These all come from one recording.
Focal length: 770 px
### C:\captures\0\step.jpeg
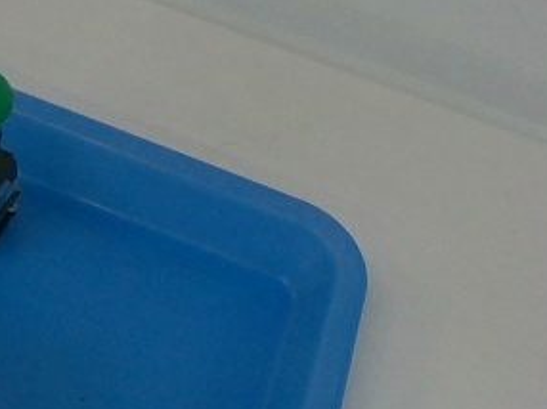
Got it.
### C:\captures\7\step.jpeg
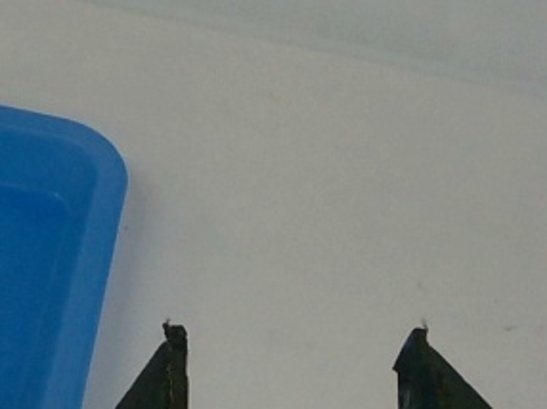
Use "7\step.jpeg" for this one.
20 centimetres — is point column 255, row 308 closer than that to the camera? No
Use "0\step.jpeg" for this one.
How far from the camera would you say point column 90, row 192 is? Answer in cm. About 34.3 centimetres
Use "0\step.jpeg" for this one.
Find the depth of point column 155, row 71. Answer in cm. About 43.2 centimetres
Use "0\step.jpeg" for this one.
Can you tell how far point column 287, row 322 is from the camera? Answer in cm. About 33.3 centimetres
